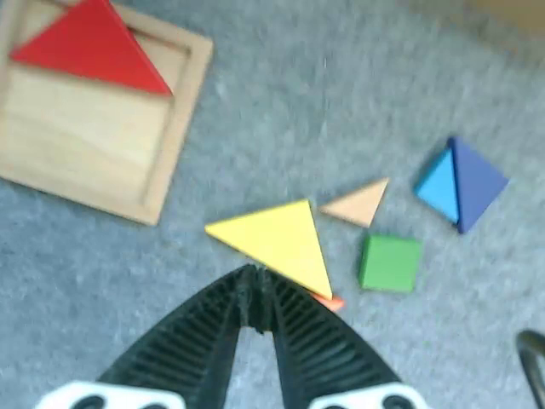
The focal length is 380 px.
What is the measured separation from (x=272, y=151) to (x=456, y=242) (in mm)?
138

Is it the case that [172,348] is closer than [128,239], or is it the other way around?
[172,348]

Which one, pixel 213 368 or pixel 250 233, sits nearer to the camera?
pixel 213 368

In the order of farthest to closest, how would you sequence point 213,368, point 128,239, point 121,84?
point 128,239 > point 121,84 > point 213,368

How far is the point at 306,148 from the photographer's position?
248 mm

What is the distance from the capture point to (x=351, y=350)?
0.089m

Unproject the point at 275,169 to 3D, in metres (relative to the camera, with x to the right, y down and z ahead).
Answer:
(-0.005, -0.023, 0.249)

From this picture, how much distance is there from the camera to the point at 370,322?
0.266m

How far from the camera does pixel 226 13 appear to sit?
23.6 centimetres

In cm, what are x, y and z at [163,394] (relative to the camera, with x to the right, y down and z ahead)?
(-2.3, 3.7, 7.4)

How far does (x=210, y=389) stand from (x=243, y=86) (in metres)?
0.195

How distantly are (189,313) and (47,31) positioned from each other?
208 mm

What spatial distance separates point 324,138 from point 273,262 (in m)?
0.087

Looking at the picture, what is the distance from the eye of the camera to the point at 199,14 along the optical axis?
236 mm

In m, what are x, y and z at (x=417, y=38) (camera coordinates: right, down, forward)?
(0.084, -0.104, 0.242)

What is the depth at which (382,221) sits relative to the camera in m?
0.256

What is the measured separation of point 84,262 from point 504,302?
28.6 centimetres

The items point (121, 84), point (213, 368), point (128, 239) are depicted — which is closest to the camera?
point (213, 368)

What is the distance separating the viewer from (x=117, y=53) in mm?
224

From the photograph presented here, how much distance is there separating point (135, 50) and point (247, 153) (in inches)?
3.44

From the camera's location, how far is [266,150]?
247mm

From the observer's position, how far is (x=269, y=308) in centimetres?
11.3
